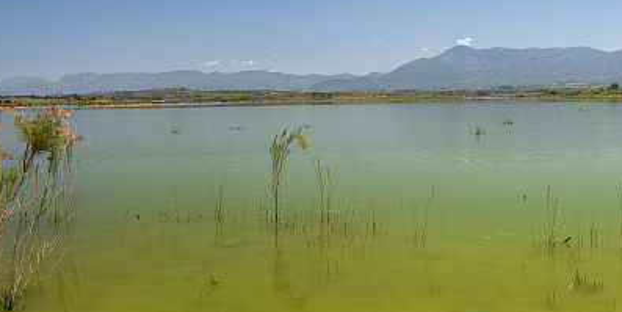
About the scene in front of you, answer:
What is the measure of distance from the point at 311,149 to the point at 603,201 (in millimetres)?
21146

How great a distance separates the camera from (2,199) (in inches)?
511

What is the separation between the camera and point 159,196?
74.0 feet

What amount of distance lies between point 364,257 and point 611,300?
18.0 feet

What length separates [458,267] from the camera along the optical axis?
40.6ft

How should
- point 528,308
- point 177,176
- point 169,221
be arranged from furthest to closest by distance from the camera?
point 177,176, point 169,221, point 528,308

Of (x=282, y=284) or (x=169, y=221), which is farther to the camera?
(x=169, y=221)

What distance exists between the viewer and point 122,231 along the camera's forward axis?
17581 mm

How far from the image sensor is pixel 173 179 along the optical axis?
2646 cm

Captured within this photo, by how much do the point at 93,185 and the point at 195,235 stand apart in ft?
35.3

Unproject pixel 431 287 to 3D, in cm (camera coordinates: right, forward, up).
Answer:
(236, 1131, -252)

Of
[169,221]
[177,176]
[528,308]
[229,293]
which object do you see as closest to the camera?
[528,308]

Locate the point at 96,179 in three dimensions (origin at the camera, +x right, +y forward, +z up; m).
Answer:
(-8.95, 27.45, -0.89)

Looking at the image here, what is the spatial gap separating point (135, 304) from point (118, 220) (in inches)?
305

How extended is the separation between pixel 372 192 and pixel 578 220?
7.79m

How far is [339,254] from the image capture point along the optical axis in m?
13.9

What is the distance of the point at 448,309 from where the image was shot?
10163 mm

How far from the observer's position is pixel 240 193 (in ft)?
73.3

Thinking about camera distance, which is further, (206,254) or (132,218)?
(132,218)

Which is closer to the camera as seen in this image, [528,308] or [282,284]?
[528,308]

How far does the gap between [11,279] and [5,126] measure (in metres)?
61.2

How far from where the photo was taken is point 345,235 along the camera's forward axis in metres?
15.5

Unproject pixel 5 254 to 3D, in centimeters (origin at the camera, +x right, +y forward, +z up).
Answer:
(-687, 1531, -219)
